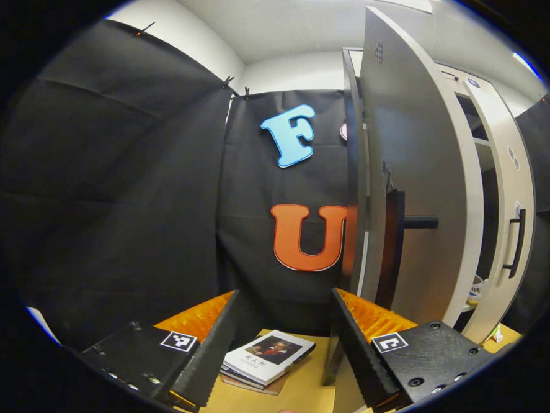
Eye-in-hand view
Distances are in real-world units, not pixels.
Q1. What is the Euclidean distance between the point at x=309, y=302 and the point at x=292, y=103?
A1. ~103.8cm.

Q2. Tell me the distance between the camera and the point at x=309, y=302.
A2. ~70.3cm.

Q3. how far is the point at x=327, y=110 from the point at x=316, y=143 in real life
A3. ~21.1cm.

